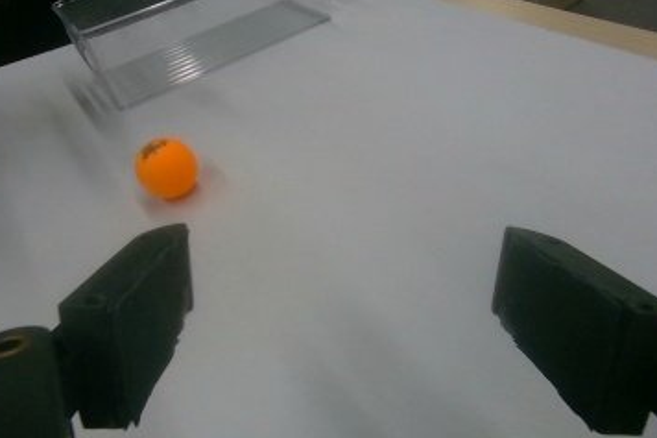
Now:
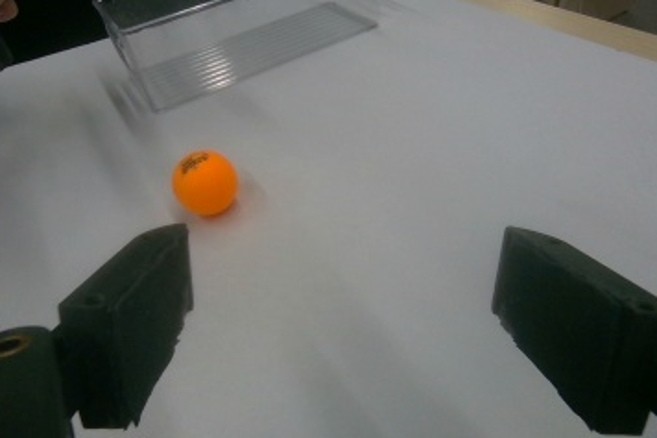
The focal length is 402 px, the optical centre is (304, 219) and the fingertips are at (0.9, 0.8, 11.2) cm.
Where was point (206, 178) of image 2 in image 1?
[166, 162]
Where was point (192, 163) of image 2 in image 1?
[152, 149]
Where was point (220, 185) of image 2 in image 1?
[180, 169]
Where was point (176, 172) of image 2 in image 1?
[138, 159]
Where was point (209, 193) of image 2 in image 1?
[170, 176]
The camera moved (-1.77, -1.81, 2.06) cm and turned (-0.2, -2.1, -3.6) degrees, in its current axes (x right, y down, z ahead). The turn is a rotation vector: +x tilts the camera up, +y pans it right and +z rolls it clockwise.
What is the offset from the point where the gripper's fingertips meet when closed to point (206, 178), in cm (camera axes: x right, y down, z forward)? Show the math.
Match in image 1: (166, 162)
Lens distortion: small
Corrected for the turn = (166, 162) rotated by (0.2, 2.1, 3.6) degrees = (186, 153)
Parallax in y = 153 - 178 = -25 px
Pixels from centre = 153 - 219 = -66 px
Depth = (focal length * move down - pixels from centre * move ahead) / parallax = (402 * (-1.81) - (-66) * 2.06) / (-25) = (-727.62 - (-135.96)) / (-25) = -591.66 / (-25) = 23.7 cm
Right of the camera = (x - centre x) * depth / focal length = (206 - 304) * 23.7 / 402 = -5.8 cm
Down from the camera = (y - centre y) * depth / focal length = (178 - 219) * 23.7 / 402 = -2.4 cm
Offset = (right, down, depth) - fingertips = (-5.8, -2.4, 23.7) - (0.9, 0.8, 11.2) = (-6.7, -3.2, 12.5) cm
Would the fingertips close on that exact spot? no
